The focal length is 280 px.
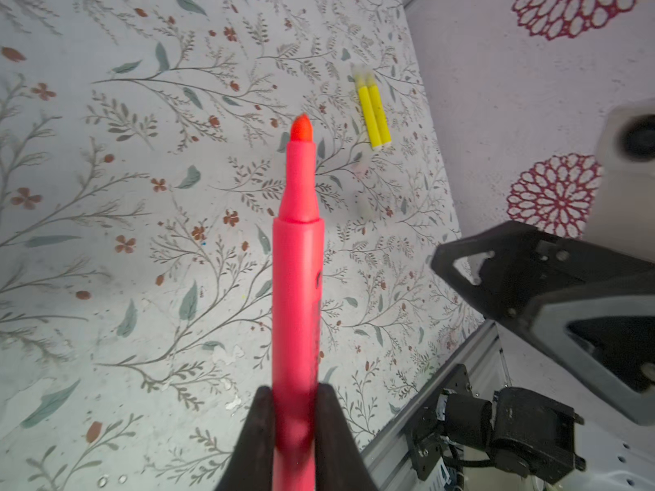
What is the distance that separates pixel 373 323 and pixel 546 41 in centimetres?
59.3

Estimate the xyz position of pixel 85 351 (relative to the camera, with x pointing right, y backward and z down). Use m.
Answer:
(-0.165, -0.170, 0.068)

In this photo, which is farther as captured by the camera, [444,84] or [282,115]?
[444,84]

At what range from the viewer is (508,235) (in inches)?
7.70

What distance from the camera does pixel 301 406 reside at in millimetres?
86

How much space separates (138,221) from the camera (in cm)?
20.5

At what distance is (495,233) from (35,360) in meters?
0.303

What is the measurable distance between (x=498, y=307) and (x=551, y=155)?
1.695 feet

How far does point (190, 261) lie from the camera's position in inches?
8.99

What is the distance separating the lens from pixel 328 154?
0.380 meters

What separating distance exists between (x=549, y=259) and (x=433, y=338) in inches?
12.77

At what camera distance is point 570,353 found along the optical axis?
0.134 m

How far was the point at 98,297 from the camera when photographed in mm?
180

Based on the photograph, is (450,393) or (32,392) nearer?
(32,392)

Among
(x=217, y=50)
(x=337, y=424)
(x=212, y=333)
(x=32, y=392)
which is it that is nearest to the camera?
(x=337, y=424)

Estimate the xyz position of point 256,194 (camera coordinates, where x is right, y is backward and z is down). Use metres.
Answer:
(-0.078, -0.287, -0.052)

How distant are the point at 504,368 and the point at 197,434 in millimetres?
692

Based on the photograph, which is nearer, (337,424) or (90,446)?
(337,424)

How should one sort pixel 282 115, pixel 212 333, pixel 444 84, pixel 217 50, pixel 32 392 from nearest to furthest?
1. pixel 32 392
2. pixel 212 333
3. pixel 217 50
4. pixel 282 115
5. pixel 444 84

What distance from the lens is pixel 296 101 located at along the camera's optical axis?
0.354 metres

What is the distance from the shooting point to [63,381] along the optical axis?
0.160m

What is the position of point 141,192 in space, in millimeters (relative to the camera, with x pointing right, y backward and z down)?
(-153, -209, -41)

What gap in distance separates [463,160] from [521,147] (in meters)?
0.107
